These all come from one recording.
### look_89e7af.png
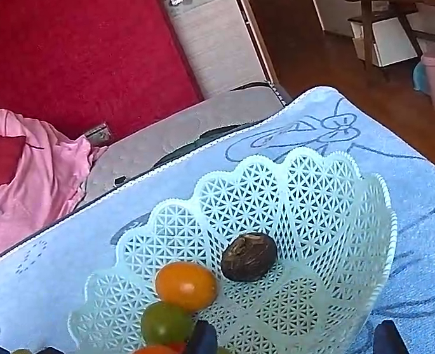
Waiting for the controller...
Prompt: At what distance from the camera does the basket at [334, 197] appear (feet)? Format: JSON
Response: {"result_ft": 0.8}

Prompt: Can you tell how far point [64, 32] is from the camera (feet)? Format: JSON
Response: {"result_ft": 9.3}

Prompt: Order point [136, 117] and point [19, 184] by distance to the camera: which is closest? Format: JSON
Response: {"result": "point [19, 184]"}

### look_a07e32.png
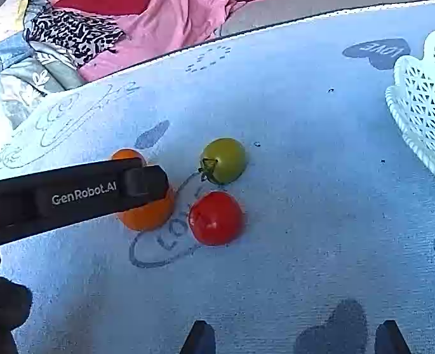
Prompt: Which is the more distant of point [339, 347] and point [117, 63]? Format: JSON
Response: {"result": "point [117, 63]"}

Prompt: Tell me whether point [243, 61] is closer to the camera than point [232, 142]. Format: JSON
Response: {"result": false}

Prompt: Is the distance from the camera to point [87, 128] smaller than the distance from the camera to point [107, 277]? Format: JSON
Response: {"result": false}

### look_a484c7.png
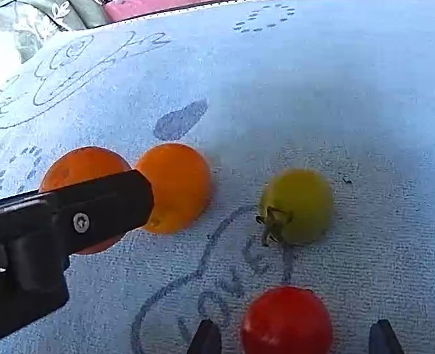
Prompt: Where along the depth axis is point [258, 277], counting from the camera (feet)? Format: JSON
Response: {"result_ft": 0.5}

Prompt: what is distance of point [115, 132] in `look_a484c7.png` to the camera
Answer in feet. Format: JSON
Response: {"result_ft": 0.8}

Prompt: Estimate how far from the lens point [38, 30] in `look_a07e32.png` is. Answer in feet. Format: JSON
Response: {"result_ft": 4.0}

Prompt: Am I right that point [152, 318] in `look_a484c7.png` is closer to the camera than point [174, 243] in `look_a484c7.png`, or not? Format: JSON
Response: {"result": true}

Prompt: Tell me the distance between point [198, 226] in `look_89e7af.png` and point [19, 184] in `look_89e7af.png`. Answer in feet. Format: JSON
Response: {"result_ft": 5.0}

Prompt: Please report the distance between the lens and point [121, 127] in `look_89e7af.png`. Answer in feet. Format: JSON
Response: {"result_ft": 10.2}

